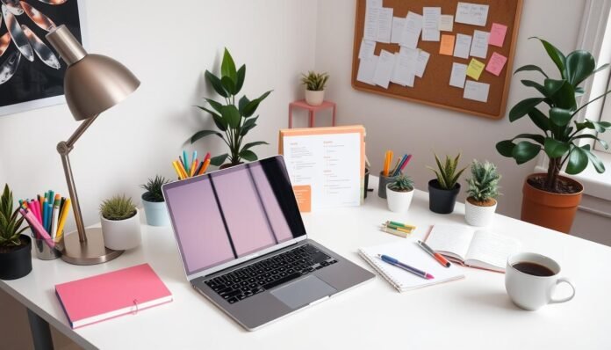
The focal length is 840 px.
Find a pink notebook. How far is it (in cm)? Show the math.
Position in the image: (111, 295)
Edges: (61, 304), (164, 285)
Apparent span = √((164 − 61)² + (304 − 285)²) = 105 px
Physical span ≈ 17.4 cm
Depth = focal length × physical span / apparent span = 840 × 17.4 / 105 = 139.2 cm
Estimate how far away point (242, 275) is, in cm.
147.4
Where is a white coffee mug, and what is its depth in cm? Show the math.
Position in the image: (533, 283)
Edges: (505, 272), (574, 295)
Apparent span = √((574 − 505)² + (295 − 272)²) = 73 px
Physical span ≈ 12.1 cm
Depth = focal length × physical span / apparent span = 840 × 12.1 / 73 = 139.2 cm
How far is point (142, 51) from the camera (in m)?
1.922
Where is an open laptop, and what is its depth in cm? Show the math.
Position in the image: (253, 244)
Edges: (174, 182), (321, 300)
Apparent span = √((321 − 174)² + (300 − 182)²) = 189 px
Physical span ≈ 33.6 cm
Depth = focal length × physical span / apparent span = 840 × 33.6 / 189 = 149.3 cm
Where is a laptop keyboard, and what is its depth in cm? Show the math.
Position in the image: (269, 273)
Edges: (215, 290), (334, 258)
Apparent span = √((334 − 215)² + (290 − 258)²) = 123 px
Physical span ≈ 21.7 cm
Depth = focal length × physical span / apparent span = 840 × 21.7 / 123 = 148.2 cm
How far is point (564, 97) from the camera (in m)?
1.943
